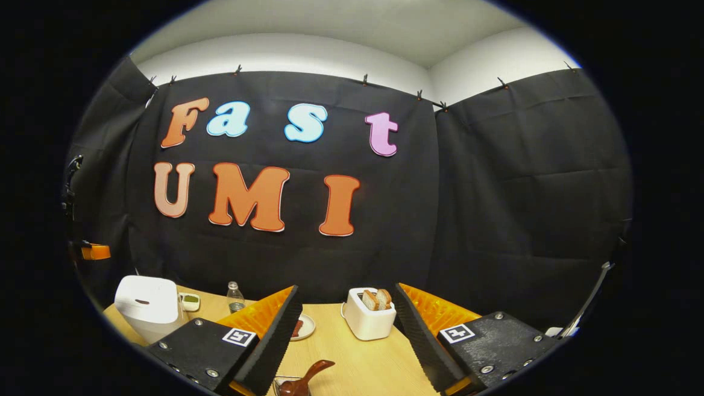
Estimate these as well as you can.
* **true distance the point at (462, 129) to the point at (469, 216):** 57.1 centimeters
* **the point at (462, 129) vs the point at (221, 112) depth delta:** 21.6 centimeters
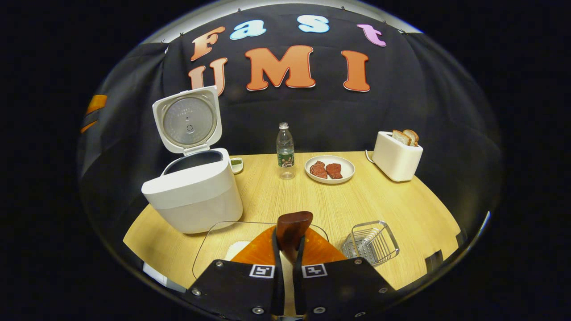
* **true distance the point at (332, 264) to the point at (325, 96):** 76.7 centimeters
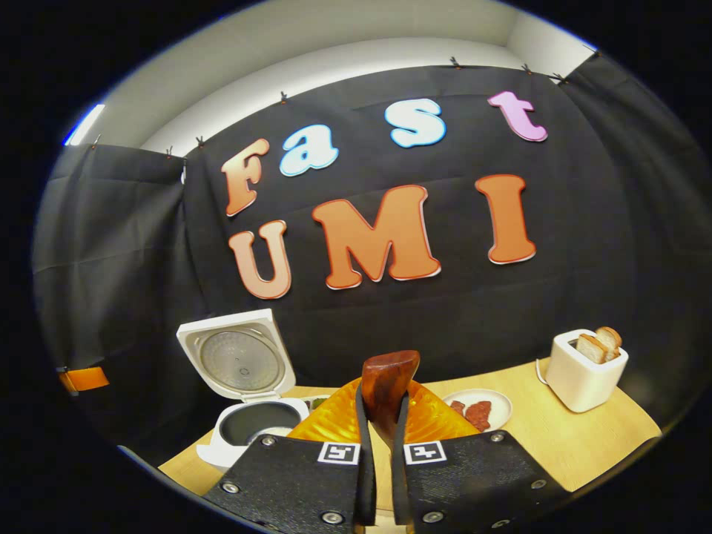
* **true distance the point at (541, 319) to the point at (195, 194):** 156.1 centimeters
